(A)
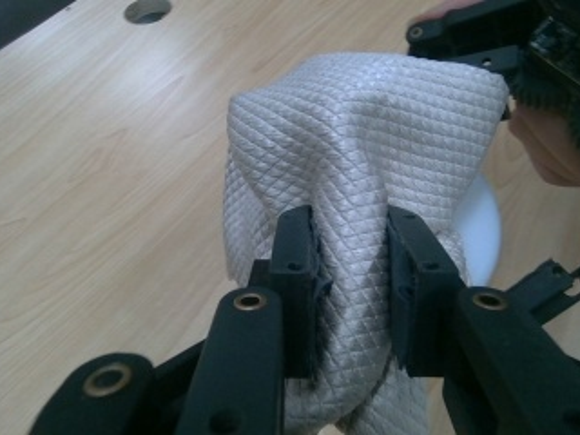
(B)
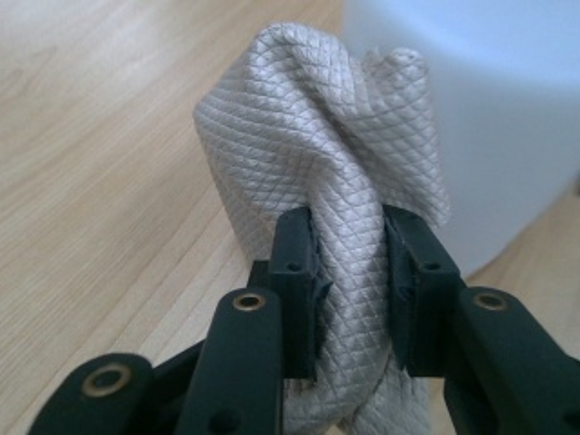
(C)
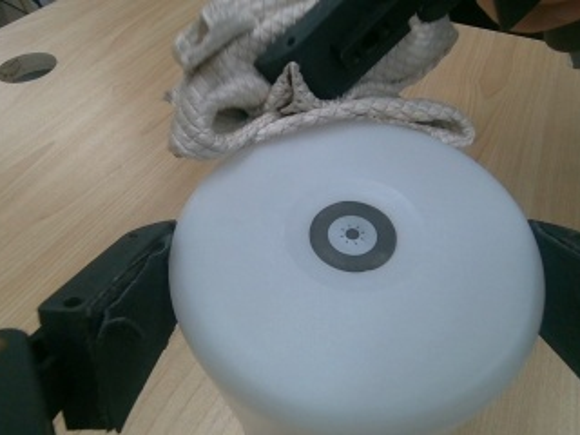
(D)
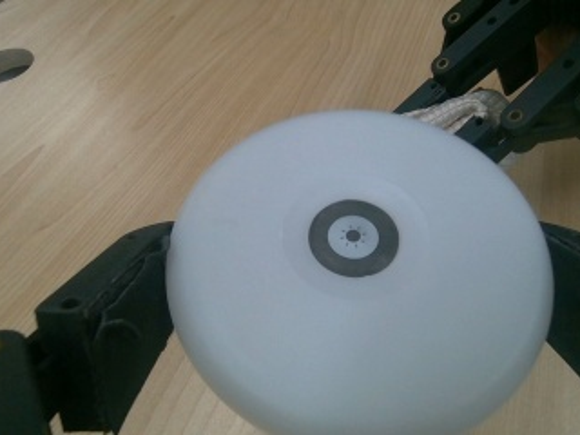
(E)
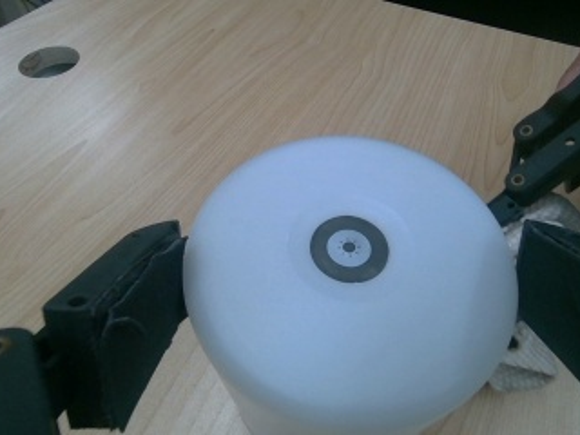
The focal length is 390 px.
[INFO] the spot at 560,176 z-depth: 0.152 m.
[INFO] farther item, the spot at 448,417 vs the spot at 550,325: The spot at 448,417.
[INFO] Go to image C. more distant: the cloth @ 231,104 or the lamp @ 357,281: The cloth.
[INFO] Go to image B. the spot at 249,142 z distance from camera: 0.093 m.
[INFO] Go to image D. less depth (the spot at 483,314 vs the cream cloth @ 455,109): The spot at 483,314.
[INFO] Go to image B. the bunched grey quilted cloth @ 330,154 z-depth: 0.084 m.
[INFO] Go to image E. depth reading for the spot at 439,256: 0.082 m.
